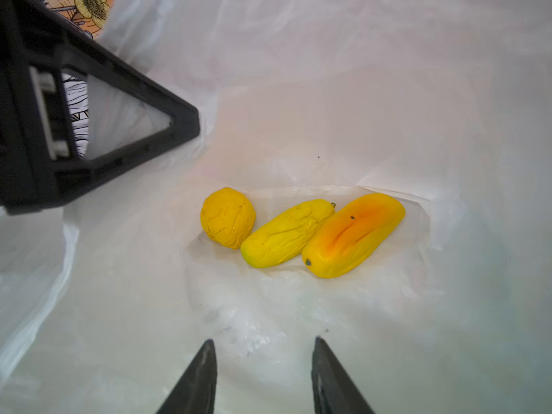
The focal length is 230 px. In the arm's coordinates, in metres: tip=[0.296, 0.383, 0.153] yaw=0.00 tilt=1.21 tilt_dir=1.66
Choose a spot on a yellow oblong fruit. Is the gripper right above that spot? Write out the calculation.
Yellow oblong fruit: at (347, 239)
Going straight down, the gripper lands at: (302, 398)
Error right in the image ≈ 0.060 m
Error up in the image ≈ 0.114 m
Image right, in the arm's axes = (cos(yaw), sin(yaw)) = (cos(0.00), sin(0.00)) = (1.000, 0.000)
Image up, in the arm's axes = (-sin(yaw), cos(yaw)) = (0.000, 1.000)
Move = error right × image right + error up × image up = 0.060 × (1.000, 0.000) + 0.114 × (0.000, 1.000) = (0.060, 0.114) m
Target = tip + move = (0.296, 0.383) + (0.060, 0.114) = (0.356, 0.497) m
Length of the move = √(0.060² + 0.114²) = 0.129 m
Lined up (within 0.02 m)? 0.129 ≥ 0.02, so no
